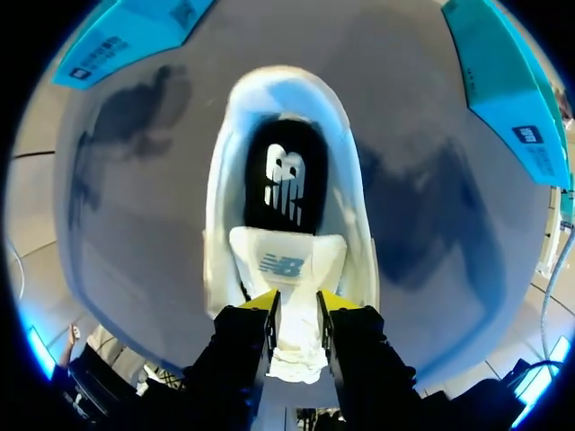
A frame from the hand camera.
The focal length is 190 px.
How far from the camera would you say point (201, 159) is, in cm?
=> 17.0
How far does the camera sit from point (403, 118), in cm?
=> 16.2
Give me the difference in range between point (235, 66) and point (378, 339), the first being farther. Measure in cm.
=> 8.2
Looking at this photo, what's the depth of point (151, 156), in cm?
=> 16.7
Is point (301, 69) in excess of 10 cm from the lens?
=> Yes.
